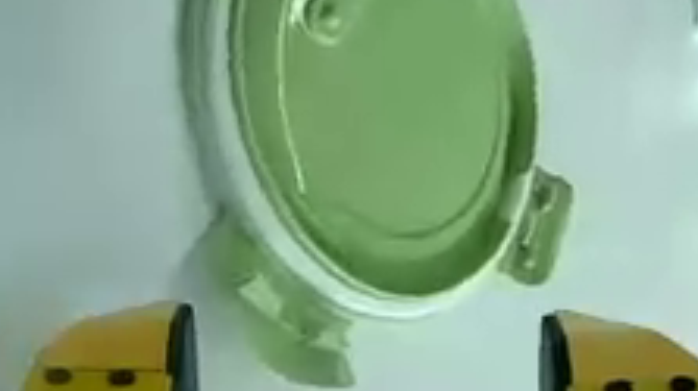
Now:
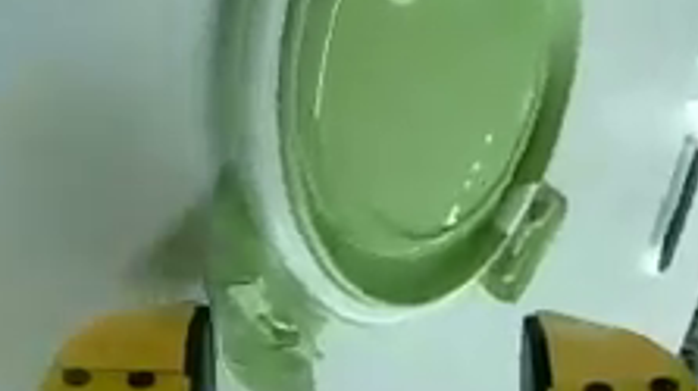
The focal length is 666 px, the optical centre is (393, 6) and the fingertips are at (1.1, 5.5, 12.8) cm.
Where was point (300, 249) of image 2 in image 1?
[301, 257]
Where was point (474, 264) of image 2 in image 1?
[486, 252]
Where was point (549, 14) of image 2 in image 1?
[491, 25]
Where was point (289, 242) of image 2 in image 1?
[289, 253]
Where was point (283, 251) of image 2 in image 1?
[286, 261]
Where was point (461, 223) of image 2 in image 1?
[460, 218]
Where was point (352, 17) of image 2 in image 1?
[292, 64]
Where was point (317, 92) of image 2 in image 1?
[284, 130]
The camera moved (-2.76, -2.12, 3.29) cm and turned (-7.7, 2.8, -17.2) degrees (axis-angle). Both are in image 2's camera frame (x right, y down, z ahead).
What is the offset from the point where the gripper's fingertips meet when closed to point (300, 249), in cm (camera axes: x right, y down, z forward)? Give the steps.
In image 1: (301, 257)
Lens distortion: noticeable, but triangulation still works here
Without the rotation = (301, 257) rotated by (7.7, -2.8, 17.2) degrees = (217, 121)
Parallax in y = 121 − 249 = -128 px
Pixels from centre = 121 − 6 = 115 px
Depth = (focal length × move down − pixels from centre × move ahead) ÷ parallax = (666 × (-2.12) − 115 × 3.29) ÷ (-128) = (-1411.92 − 378.35) ÷ (-128) = -1790.27 ÷ (-128) = 14.0 cm
Right of the camera ≈ -2.1 cm
Down from the camera ≈ 5.4 cm
From the fingertips = (right, down, depth) − fingertips = (-2.1, 5.4, 14.0) − (1.1, 5.5, 12.8) = (-3.2, -0.1, 1.2) cm
Between the fingers? maybe
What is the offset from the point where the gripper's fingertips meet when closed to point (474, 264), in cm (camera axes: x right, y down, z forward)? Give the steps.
In image 1: (486, 252)
Lens distortion: noticeable, but triangulation still works here
Without the rotation = (486, 252) rotated by (7.7, -2.8, 17.2) degrees = (390, 166)
Parallax in y = 166 − 264 = -98 px
Pixels from centre = 166 − 6 = 160 px
Depth = (focal length × move down − pixels from centre × move ahead) ÷ parallax = (666 × (-2.12) − 160 × 3.29) ÷ (-98) = (-1411.92 − 526.4) ÷ (-98) = -1938.32 ÷ (-98) = 19.8 cm
Right of the camera ≈ 2.5 cm
Down from the camera ≈ 8.1 cm
From the fingertips = (right, down, depth) − fingertips = (2.5, 8.1, 19.8) − (1.1, 5.5, 12.8) = (1.4, 2.6, 7.0) cm
Between the fingers? no
